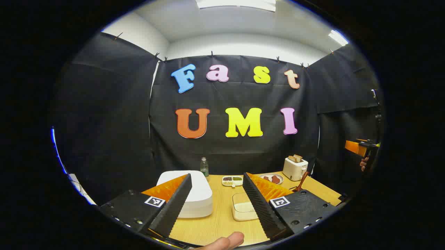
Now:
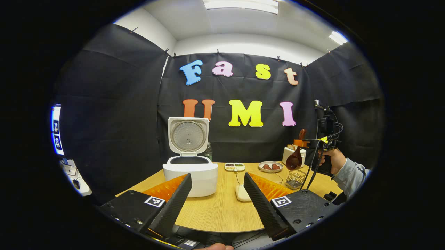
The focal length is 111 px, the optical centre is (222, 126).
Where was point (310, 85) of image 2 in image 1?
[312, 88]
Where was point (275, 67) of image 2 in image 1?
[275, 69]
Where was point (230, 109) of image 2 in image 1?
[226, 119]
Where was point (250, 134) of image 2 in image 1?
[249, 144]
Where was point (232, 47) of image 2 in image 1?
[228, 48]
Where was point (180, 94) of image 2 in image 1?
[172, 103]
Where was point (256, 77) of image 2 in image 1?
[255, 81]
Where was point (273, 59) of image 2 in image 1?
[273, 60]
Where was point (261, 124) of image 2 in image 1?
[261, 133]
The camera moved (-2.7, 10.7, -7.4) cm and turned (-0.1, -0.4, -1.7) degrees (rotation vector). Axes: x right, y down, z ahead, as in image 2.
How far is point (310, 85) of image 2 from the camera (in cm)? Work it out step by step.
In image 1: (312, 88)
Lens distortion: too large to triangulate
Estimated depth: about 87.8 cm
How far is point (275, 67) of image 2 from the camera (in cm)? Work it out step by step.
In image 1: (275, 69)
Lens distortion: too large to triangulate
Estimated depth: about 101.3 cm
